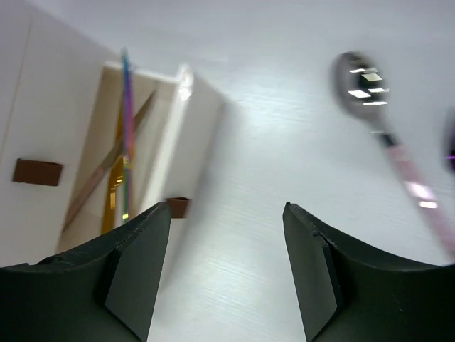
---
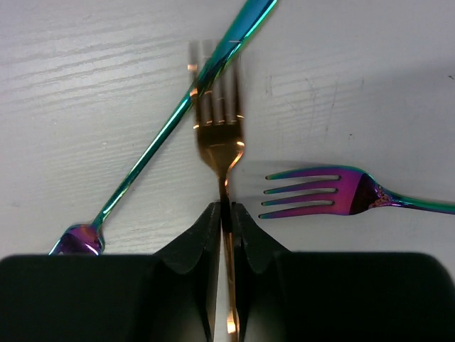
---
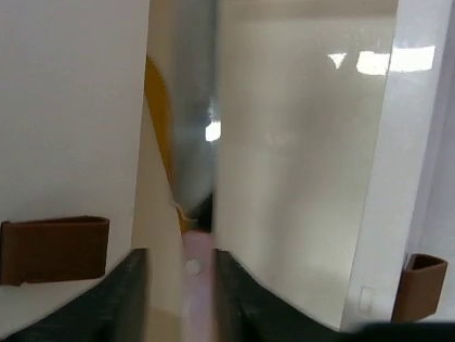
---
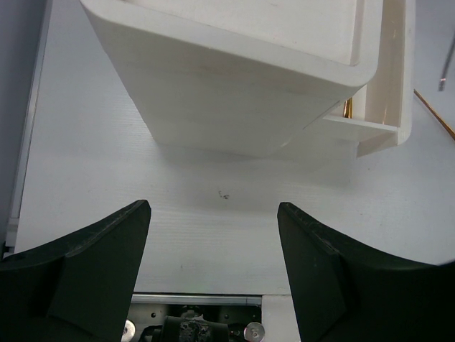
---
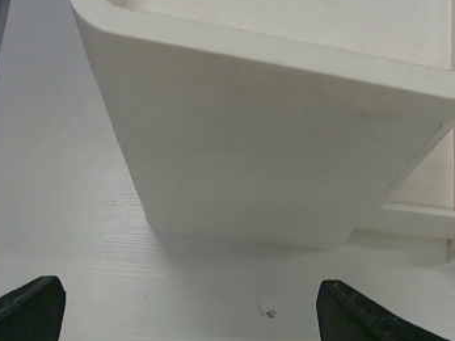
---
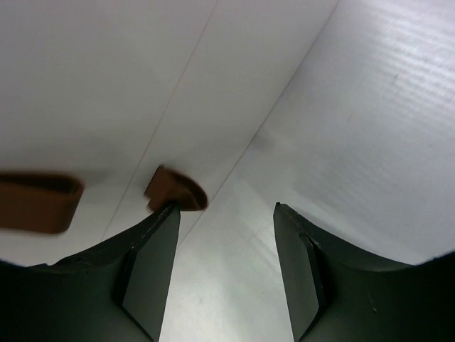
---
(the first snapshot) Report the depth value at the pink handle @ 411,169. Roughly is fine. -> about 26 centimetres
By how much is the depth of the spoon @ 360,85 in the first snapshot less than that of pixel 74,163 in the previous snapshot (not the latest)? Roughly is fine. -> 23 centimetres
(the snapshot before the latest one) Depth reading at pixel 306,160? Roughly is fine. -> about 30 centimetres
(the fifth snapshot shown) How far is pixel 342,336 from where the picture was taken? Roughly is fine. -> about 12 centimetres
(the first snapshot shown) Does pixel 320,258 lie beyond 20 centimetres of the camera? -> no
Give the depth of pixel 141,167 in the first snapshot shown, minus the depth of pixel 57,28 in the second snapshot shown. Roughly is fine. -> 23 centimetres
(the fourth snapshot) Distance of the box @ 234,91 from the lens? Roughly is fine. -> about 21 centimetres
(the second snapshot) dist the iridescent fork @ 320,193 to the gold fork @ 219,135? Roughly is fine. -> about 6 centimetres
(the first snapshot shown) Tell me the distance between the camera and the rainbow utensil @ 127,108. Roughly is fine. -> about 28 centimetres
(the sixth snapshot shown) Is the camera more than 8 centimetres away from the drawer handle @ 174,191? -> yes
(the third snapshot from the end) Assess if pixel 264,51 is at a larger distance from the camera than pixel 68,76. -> no
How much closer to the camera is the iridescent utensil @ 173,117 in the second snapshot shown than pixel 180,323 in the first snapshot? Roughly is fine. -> 19 centimetres
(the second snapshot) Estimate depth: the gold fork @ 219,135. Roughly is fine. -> about 13 centimetres
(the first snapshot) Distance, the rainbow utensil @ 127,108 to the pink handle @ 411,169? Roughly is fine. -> about 28 centimetres
